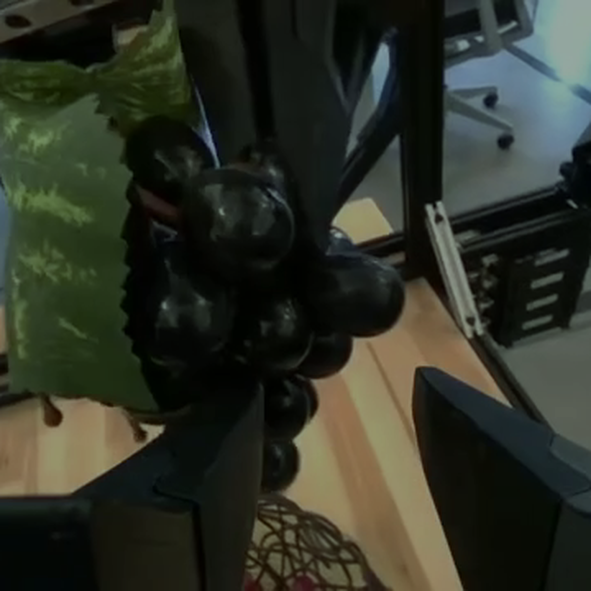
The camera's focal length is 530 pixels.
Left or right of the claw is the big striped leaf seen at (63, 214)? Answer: Left
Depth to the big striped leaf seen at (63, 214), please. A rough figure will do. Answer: Roughly 9 cm
